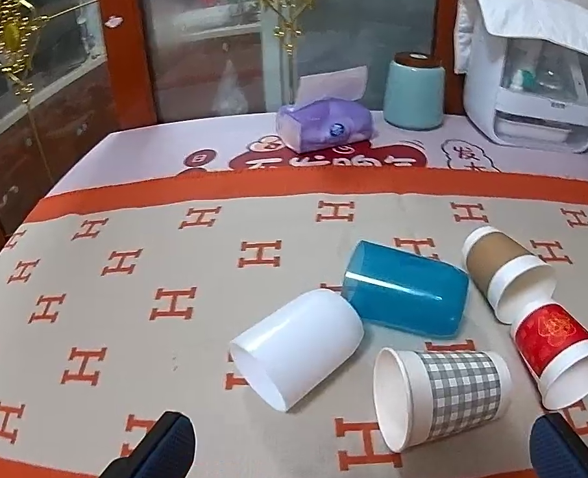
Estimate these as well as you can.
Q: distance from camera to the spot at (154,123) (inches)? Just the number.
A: 33.0
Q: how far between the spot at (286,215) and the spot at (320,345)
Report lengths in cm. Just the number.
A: 23.5
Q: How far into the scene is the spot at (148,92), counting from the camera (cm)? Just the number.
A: 79.3
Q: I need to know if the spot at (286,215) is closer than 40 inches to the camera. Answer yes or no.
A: yes
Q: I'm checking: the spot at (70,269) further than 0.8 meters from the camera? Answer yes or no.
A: no
